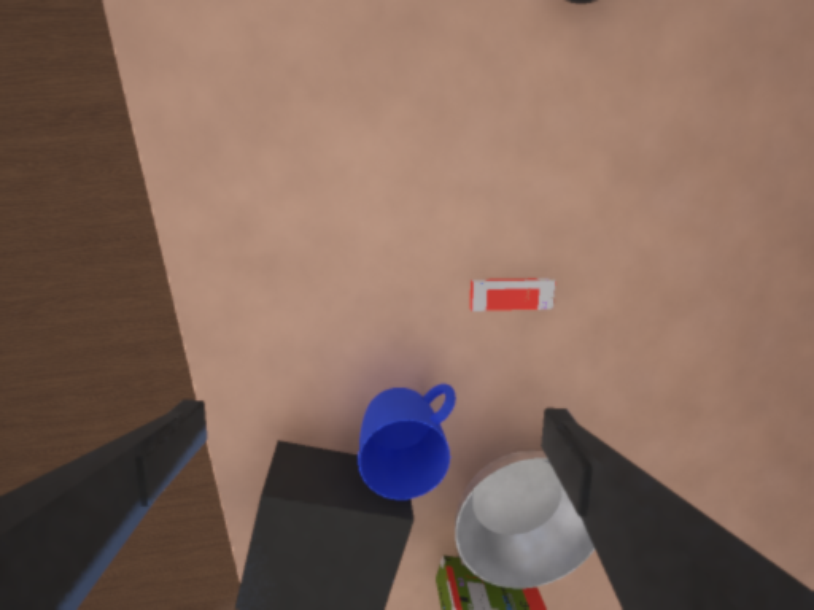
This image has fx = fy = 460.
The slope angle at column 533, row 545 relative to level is 47 deg.
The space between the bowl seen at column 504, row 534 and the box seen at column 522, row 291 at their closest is 14.3 cm.
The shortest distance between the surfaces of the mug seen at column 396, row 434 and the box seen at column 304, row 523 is 1.0 cm.
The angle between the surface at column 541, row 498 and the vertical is 90 deg.
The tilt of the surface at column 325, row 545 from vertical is 90 deg.
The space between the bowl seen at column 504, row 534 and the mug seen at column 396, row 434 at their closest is 4.7 cm.
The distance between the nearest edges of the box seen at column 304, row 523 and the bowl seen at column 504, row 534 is 5.3 cm.
